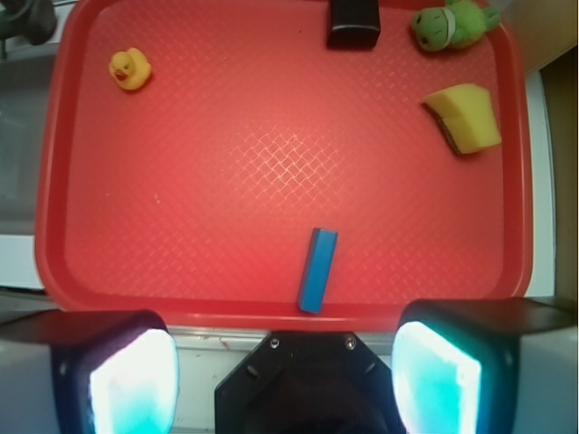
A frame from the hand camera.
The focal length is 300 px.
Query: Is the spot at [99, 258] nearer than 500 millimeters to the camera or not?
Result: yep
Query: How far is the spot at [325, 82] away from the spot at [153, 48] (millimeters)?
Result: roughly 155 millimeters
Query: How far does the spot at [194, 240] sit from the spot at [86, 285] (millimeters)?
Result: roughly 101 millimeters
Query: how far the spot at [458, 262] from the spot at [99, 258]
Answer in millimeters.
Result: roughly 305 millimeters
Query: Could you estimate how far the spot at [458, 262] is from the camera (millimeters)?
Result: roughly 248 millimeters
